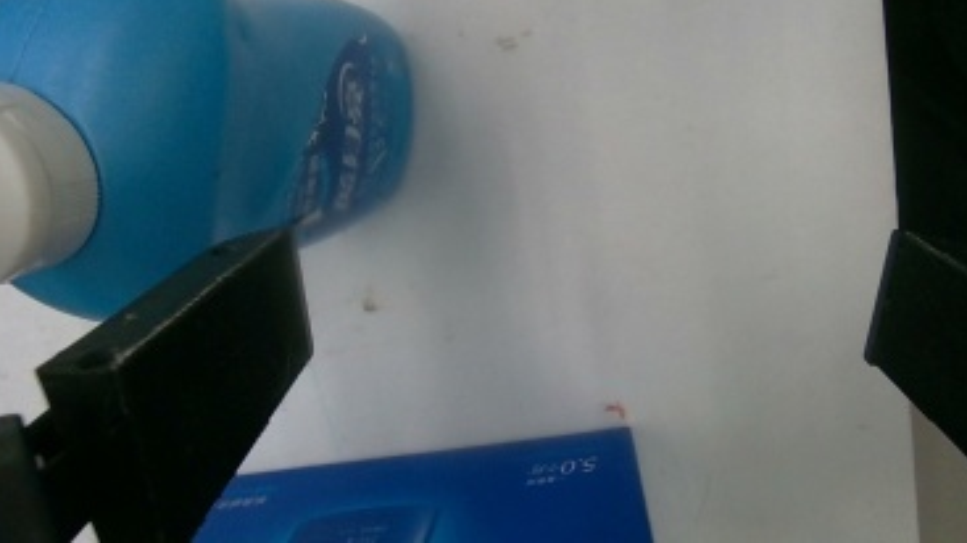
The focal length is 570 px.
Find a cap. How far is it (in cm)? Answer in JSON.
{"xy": [35, 180], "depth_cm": 8.7}
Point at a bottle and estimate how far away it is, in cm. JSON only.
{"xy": [193, 106], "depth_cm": 11.2}
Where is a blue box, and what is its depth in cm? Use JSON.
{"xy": [552, 488], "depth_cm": 25.7}
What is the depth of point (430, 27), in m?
0.256
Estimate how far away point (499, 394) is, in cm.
29.3
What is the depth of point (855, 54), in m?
0.248
